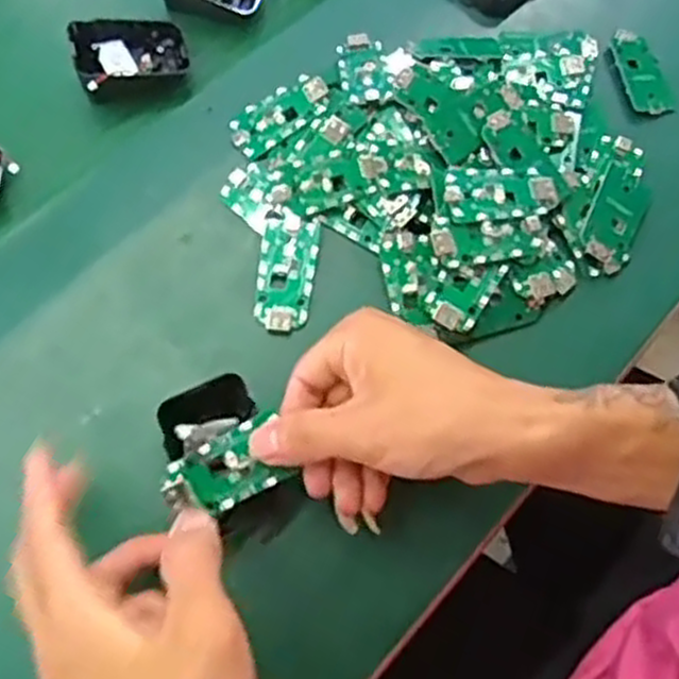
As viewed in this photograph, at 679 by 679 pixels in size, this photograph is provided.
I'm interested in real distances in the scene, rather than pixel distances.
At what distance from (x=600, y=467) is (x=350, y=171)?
20.5cm

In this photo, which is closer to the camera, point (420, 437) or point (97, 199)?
point (420, 437)

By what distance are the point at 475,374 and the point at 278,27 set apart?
286 millimetres

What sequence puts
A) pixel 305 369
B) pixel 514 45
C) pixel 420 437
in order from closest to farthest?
1. pixel 420 437
2. pixel 305 369
3. pixel 514 45

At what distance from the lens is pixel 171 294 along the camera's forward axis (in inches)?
17.77

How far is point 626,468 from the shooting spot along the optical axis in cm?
37.3

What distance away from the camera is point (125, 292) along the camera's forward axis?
0.450 m

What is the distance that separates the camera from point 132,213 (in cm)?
46.5

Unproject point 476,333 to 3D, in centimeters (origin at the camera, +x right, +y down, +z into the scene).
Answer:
(7.6, -0.5, 44.9)

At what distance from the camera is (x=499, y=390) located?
36.6 centimetres

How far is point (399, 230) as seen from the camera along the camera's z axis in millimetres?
453

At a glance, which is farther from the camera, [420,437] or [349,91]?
[349,91]

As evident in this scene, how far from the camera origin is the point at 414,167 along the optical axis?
0.451m

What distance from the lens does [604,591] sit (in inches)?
25.29

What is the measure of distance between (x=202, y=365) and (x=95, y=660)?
0.495ft

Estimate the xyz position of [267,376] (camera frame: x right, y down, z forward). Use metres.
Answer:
(-0.037, 0.017, 0.435)

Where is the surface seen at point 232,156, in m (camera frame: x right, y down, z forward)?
(-0.064, -0.110, 0.474)

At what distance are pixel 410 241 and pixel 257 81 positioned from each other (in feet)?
0.481

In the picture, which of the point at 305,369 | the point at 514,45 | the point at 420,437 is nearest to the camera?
the point at 420,437

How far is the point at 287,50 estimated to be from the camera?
0.502m

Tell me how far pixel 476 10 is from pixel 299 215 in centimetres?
19.9

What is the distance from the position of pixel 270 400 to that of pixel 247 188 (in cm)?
12.4

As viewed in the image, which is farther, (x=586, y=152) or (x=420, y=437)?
(x=586, y=152)
